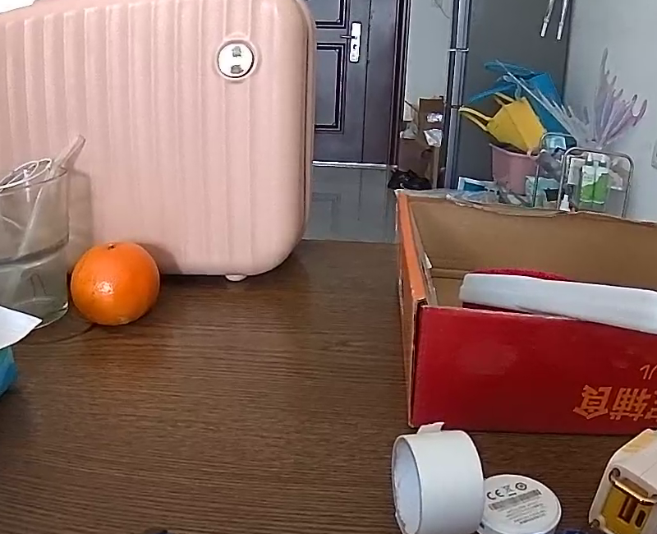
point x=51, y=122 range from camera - 43.8 centimeters.
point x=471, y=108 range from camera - 280.8 centimeters.
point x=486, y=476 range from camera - 27.5 centimeters.
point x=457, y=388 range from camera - 29.6 centimeters.
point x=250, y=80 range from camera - 42.6 centimeters.
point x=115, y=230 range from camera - 47.1 centimeters.
